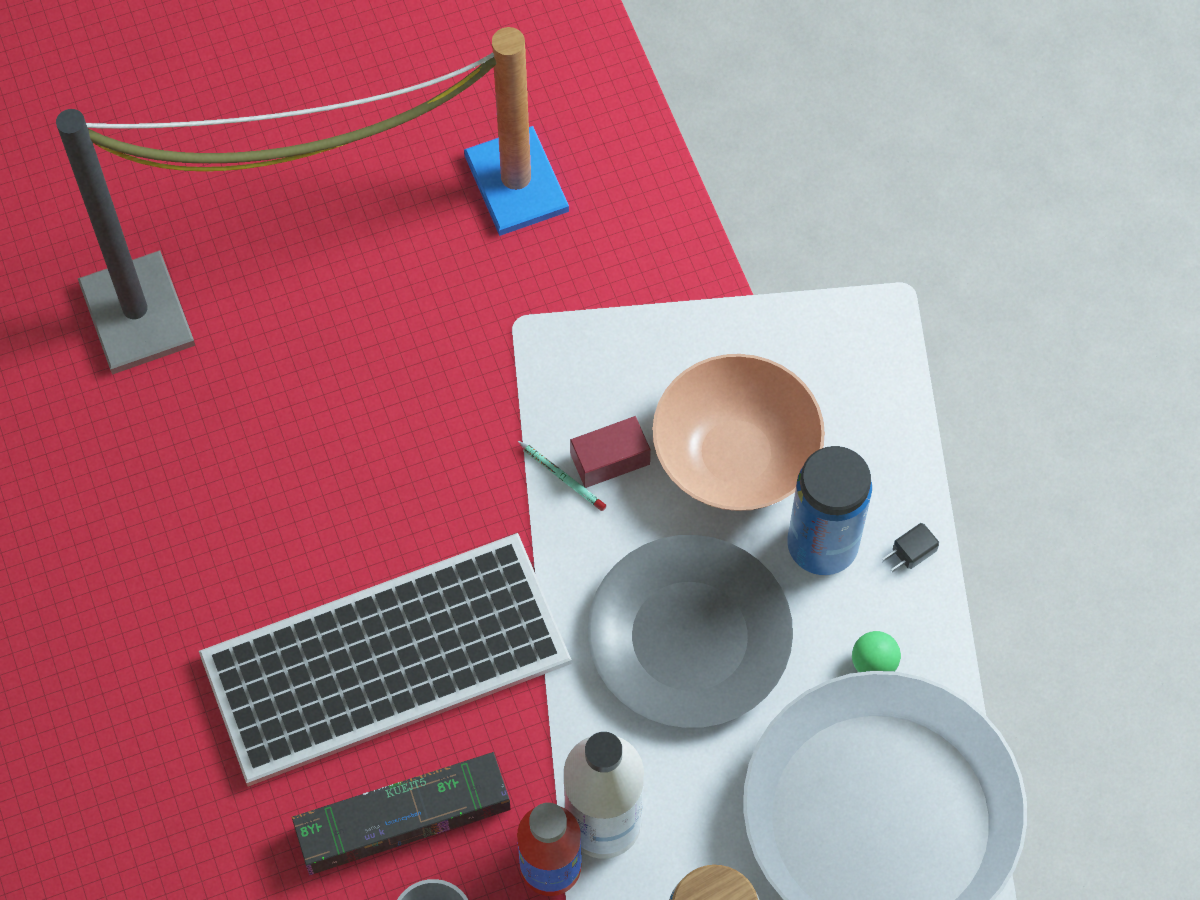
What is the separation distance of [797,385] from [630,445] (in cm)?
16.1

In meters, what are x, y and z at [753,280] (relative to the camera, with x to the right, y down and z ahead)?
(0.199, -0.220, 3.463)

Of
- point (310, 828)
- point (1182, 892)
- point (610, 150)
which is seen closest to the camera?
point (310, 828)

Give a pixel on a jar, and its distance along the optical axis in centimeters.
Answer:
(829, 510), 225.7 centimeters

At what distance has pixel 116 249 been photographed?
2.36 metres

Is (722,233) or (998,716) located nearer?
(722,233)

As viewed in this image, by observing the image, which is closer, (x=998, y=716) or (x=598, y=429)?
(x=598, y=429)

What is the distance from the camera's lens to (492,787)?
2277 millimetres

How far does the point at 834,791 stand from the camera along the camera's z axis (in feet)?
7.56

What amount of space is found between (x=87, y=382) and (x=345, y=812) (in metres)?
0.49

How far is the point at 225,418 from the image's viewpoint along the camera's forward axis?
2.46 meters

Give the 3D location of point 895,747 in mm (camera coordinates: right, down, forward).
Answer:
(257, 258, 2320)

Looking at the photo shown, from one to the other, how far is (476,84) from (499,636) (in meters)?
0.58

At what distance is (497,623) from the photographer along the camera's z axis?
2353mm

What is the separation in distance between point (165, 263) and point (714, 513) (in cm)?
57.5

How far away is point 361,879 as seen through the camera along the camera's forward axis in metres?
2.28

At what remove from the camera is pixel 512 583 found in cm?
237.1

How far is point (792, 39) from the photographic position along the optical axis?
3.61 metres

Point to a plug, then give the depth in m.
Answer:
[914,547], 2.380 m
